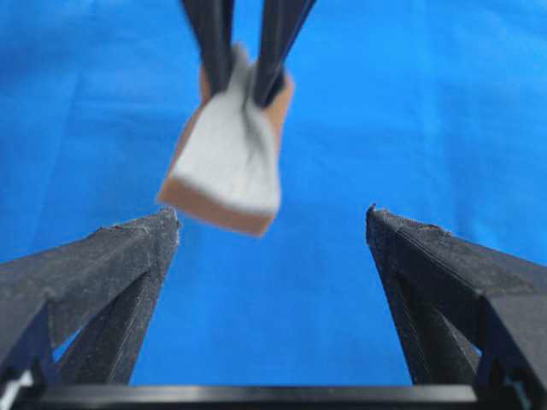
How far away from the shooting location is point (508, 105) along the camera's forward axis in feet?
1.339

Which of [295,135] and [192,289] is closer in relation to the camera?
[192,289]

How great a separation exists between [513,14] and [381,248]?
38.5 cm

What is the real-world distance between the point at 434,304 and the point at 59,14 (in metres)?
0.454

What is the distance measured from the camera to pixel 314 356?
1.083ft

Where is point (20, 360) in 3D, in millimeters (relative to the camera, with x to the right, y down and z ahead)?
(-41, 27, 91)

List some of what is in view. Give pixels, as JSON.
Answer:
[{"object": "sponge", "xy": [226, 163]}]

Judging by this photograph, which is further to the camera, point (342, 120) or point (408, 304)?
point (342, 120)

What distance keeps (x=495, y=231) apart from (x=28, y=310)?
0.333 m

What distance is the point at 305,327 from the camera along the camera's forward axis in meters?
0.339

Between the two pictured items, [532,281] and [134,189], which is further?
[134,189]

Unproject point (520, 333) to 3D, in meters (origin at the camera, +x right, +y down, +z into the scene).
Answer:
(0.041, 0.021, 0.087)

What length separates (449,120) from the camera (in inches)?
15.93

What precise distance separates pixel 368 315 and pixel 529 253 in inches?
4.53

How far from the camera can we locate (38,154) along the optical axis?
0.406 m

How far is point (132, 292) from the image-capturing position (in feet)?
0.463

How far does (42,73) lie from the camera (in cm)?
44.1

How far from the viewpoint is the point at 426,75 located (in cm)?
42.5
